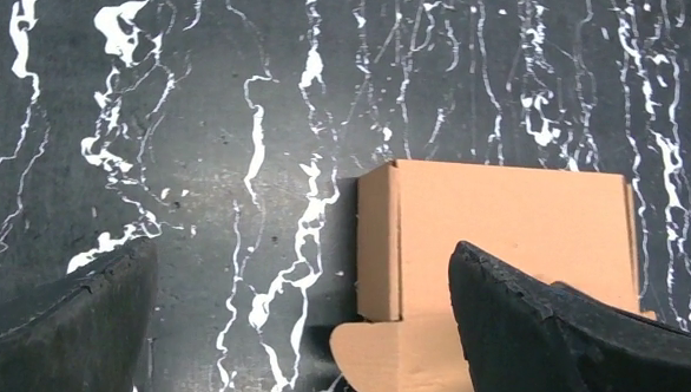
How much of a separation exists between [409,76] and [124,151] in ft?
0.663

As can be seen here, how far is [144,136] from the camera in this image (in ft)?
0.987

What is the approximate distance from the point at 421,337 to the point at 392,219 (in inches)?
2.66

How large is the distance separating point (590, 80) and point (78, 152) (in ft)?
1.282

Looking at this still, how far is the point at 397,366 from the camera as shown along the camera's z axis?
0.282 m

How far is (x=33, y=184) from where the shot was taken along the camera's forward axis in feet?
0.907

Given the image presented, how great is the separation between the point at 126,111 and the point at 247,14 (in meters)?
0.102

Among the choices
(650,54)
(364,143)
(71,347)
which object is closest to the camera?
(71,347)

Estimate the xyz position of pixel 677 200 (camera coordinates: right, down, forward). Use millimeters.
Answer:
(280, 3, 448)

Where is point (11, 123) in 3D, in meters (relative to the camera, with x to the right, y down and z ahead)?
(-0.191, -0.041, 0.276)

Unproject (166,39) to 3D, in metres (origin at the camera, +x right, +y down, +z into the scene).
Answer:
(-0.113, -0.098, 0.311)

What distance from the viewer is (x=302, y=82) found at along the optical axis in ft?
1.117

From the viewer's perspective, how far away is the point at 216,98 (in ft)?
1.046

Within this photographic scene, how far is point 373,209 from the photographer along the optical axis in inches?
12.47

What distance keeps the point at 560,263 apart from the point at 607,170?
13.6 cm

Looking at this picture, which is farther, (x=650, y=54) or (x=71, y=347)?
(x=650, y=54)

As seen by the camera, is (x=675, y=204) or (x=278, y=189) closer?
(x=278, y=189)

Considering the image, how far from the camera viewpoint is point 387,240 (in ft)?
0.978

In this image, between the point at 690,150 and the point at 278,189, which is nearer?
the point at 278,189

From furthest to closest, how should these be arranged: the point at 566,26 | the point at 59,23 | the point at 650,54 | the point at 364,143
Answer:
the point at 650,54
the point at 566,26
the point at 364,143
the point at 59,23

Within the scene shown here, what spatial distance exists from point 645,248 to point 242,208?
12.97 inches

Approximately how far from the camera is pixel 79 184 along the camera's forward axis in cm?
28.5

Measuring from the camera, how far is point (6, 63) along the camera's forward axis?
278 mm
